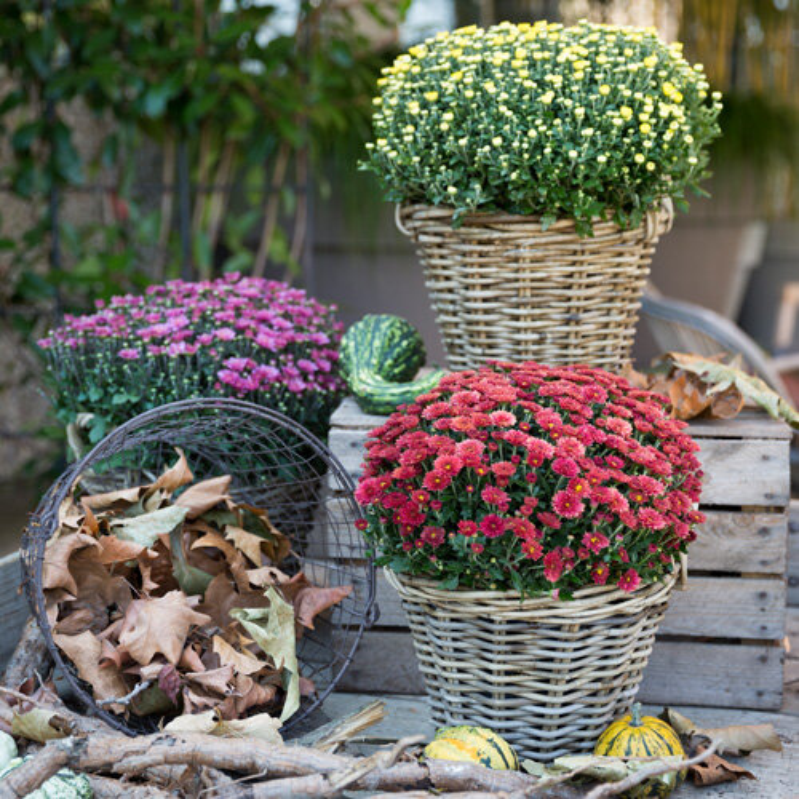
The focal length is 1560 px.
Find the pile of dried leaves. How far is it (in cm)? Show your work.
Pixel: (182, 606)
Edge pixels: (61, 516), (310, 692)
Size in pixels = sqrt((310 - 61)^2 + (692 - 516)^2) = 305 px
True size: about 29.8 cm
Depth = focal length * true size / size in pixels = 1560 * 29.8 / 305 = 152.4 cm
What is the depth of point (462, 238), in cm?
165.2
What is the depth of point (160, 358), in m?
1.716
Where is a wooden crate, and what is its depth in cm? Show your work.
Pixel: (697, 616)
Edge pixels: (377, 596), (783, 568)
Size in pixels = sqrt((783 - 377)^2 + (596 - 568)^2) = 407 px
True size: about 43.0 cm
Depth = focal length * true size / size in pixels = 1560 * 43.0 / 407 = 164.8 cm
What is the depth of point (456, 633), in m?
1.435
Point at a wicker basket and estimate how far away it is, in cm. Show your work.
Pixel: (531, 660)
Edge pixels: (416, 651), (643, 663)
Size in pixels = sqrt((643 - 416)^2 + (663 - 651)^2) = 227 px
True size: about 21.0 cm
Depth = focal length * true size / size in pixels = 1560 * 21.0 / 227 = 144.3 cm
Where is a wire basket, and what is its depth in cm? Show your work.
Pixel: (254, 481)
Edge pixels: (72, 465), (373, 568)
Size in pixels = sqrt((373 - 72)^2 + (568 - 465)^2) = 318 px
True size: about 34.4 cm
Depth = focal length * true size / size in pixels = 1560 * 34.4 / 318 = 168.8 cm
